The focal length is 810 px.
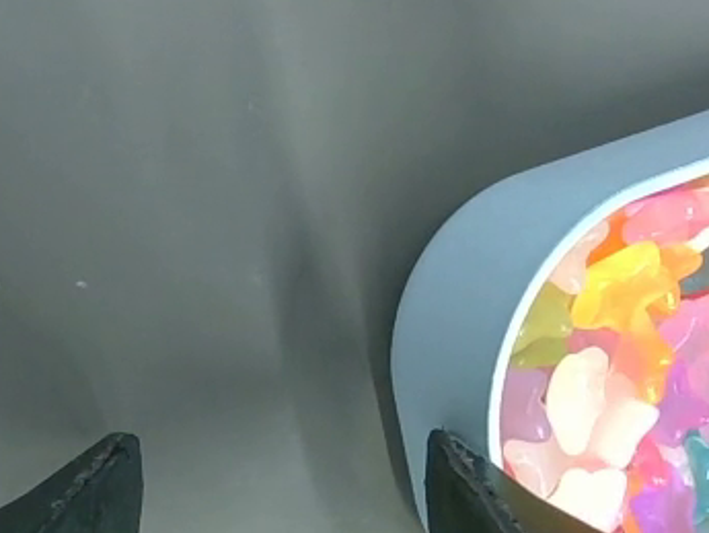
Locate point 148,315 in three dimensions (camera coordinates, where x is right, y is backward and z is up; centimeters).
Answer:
(-3.8, -14.7, -0.9)

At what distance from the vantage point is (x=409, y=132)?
166 millimetres

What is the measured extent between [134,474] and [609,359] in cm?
9.8

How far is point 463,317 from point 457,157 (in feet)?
0.143

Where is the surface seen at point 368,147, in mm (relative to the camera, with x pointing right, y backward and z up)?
(2, -162, 23)

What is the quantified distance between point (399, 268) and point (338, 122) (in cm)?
3.3

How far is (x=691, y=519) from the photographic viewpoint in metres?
0.189

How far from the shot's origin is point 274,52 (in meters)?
0.150

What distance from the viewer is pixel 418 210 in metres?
0.170

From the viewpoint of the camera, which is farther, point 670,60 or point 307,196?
point 670,60

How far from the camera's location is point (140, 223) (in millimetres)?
144

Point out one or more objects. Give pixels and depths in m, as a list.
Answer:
- candies (636, 394): 0.176 m

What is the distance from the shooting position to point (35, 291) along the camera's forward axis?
13.7 cm

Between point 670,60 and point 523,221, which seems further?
point 670,60

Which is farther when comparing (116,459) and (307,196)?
(307,196)

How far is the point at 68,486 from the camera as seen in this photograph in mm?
109

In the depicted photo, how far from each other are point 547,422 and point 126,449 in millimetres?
82

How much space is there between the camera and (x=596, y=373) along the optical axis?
0.547ft
